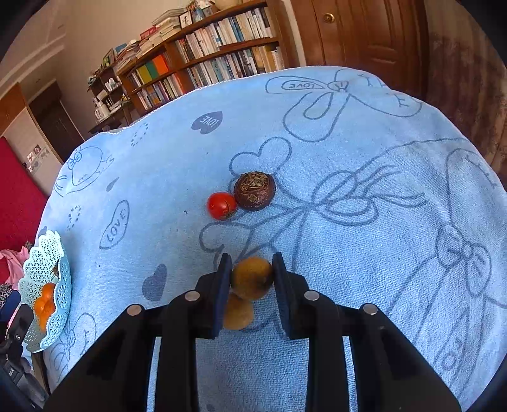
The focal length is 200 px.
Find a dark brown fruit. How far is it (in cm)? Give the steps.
Pixel: (254, 188)
Edge pixels: (233, 191), (275, 191)
Apparent size = 275 - 233 = 42 px
Physical size ≈ 3.8 cm
Depth = focal length · physical size / apparent size = 200 · 3.8 / 42 = 18.1 cm
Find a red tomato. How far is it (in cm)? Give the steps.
Pixel: (222, 206)
Edge pixels: (207, 206), (236, 206)
Apparent size = 236 - 207 = 29 px
Physical size ≈ 2.7 cm
Depth = focal length · physical size / apparent size = 200 · 2.7 / 29 = 18.6 cm
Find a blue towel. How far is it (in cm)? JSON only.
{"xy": [388, 209], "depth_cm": 14.0}
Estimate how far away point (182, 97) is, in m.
0.41
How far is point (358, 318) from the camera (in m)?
0.06
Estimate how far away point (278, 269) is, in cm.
10.5
